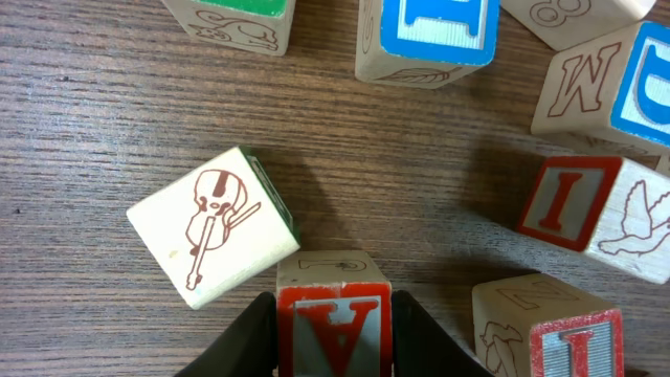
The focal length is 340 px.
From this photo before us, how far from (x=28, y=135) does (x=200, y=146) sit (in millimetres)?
50

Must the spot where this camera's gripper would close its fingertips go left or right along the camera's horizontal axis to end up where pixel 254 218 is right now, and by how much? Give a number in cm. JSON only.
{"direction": "left", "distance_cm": 1.9}

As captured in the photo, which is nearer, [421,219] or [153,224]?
[153,224]

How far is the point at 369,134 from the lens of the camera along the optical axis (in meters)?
0.114

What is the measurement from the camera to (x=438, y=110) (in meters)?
0.117

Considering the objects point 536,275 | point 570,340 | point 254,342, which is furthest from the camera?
point 536,275

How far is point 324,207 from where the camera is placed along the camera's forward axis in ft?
0.375

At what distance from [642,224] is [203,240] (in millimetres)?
120

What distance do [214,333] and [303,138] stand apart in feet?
0.236

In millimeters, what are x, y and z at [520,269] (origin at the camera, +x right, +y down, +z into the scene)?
(69, 30, 126)

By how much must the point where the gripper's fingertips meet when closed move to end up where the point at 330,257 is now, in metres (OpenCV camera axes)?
(-0.001, -0.012, 0.012)

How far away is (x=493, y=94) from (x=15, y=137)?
0.154m

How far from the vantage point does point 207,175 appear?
3.17 inches

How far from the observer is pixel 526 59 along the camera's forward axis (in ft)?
0.387

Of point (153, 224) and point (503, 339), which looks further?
point (503, 339)

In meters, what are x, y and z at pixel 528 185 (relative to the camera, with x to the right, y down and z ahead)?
(0.069, -0.001, 0.122)

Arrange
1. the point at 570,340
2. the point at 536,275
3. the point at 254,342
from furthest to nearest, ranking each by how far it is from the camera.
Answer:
the point at 536,275, the point at 570,340, the point at 254,342

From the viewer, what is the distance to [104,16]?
0.102m

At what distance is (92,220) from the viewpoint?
0.106 metres

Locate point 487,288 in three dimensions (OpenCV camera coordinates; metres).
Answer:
(0.053, 0.035, 0.118)

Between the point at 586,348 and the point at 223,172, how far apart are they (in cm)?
11.1

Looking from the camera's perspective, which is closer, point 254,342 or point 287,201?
point 254,342

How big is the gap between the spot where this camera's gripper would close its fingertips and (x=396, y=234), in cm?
3.7

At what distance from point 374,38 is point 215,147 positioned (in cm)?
5.9

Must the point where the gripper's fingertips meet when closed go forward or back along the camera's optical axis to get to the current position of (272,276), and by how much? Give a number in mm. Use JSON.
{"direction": "forward", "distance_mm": 19}

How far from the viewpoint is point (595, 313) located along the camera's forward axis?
0.314ft

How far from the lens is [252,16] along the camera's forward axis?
0.079 meters
